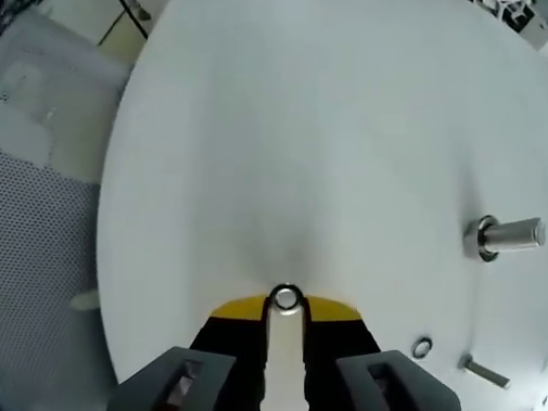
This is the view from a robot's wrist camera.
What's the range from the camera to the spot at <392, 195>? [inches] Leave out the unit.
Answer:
5.4
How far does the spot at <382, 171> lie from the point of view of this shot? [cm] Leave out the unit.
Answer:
13.9
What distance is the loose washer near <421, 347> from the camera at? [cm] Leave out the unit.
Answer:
11.7
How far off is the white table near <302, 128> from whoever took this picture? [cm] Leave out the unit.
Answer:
14.7
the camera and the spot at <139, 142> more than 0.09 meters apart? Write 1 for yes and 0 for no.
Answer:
1
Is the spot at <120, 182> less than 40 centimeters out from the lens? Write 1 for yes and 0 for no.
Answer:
1
